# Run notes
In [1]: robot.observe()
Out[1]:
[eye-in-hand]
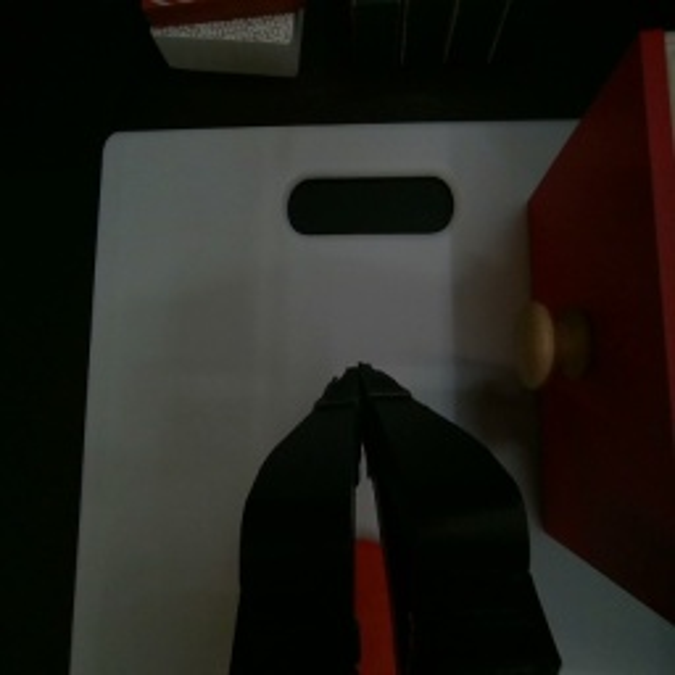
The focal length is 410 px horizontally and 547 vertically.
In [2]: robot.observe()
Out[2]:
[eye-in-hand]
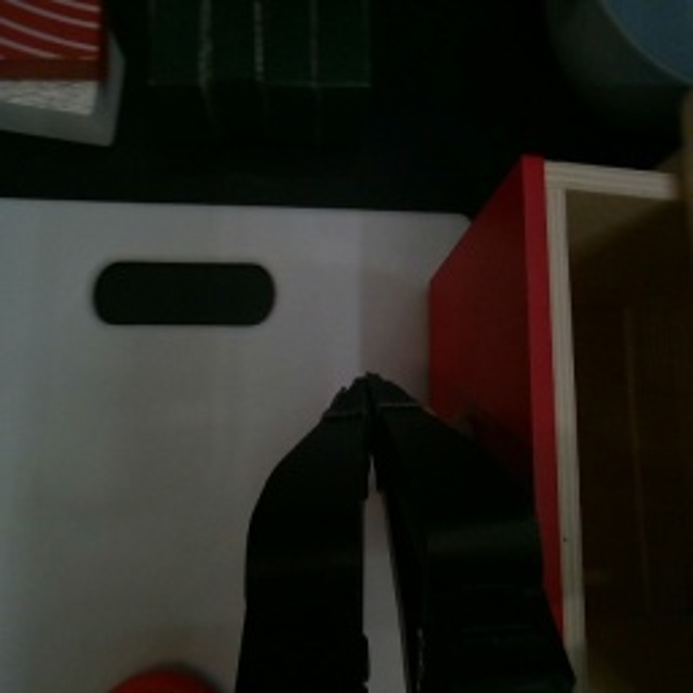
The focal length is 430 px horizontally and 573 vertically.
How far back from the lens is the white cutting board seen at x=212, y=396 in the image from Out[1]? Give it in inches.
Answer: Estimated at 7.6 inches.
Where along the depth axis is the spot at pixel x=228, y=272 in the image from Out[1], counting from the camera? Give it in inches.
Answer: That's 7.8 inches.
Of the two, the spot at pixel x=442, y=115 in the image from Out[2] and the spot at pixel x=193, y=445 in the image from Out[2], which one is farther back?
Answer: The spot at pixel x=442, y=115 in the image from Out[2], by depth.
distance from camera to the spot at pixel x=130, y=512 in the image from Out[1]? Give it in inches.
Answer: 7.5 inches or so.
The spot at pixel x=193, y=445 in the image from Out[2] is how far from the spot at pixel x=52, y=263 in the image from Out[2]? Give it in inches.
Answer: It comes to 3.4 inches.
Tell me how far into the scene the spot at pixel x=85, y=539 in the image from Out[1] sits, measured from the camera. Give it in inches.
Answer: 7.4 inches.
